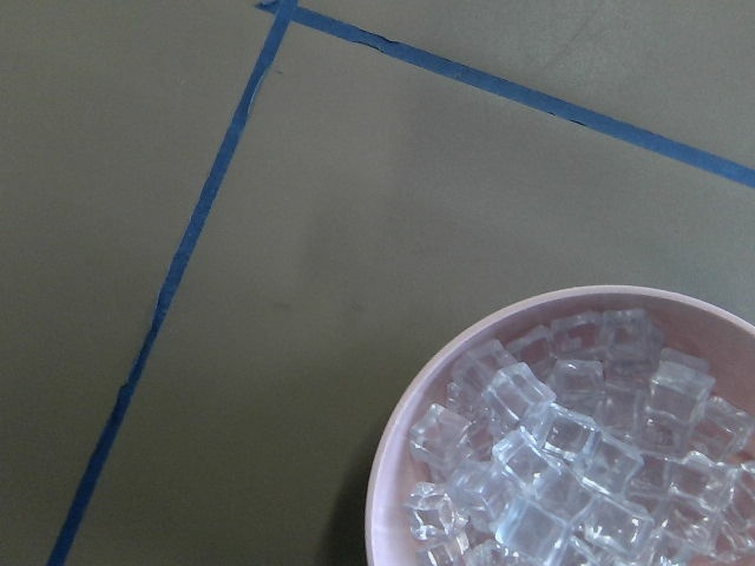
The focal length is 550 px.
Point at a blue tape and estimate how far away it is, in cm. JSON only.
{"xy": [643, 138], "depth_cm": 31.9}
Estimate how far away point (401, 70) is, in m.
0.33
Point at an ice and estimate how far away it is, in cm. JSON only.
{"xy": [433, 513], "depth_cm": 27.3}
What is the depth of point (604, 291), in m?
0.22
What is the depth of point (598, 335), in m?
0.26
